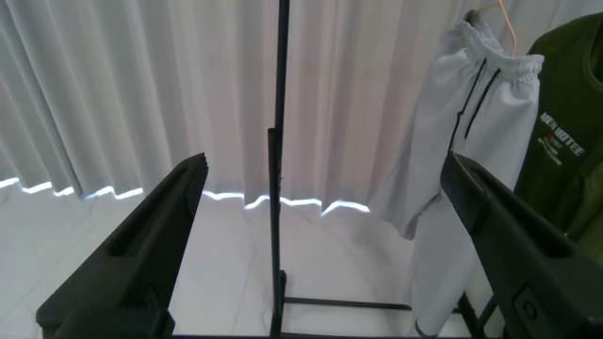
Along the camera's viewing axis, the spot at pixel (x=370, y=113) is 4.7 feet out.
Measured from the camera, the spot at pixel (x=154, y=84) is 4.4 feet away.
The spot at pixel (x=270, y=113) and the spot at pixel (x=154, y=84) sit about 1.7 feet from each other.
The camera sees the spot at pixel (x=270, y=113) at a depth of 4.7 feet.
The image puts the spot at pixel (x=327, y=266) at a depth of 4.3 feet.
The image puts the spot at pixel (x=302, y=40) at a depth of 4.2 feet.
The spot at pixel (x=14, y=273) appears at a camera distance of 4.0 feet.
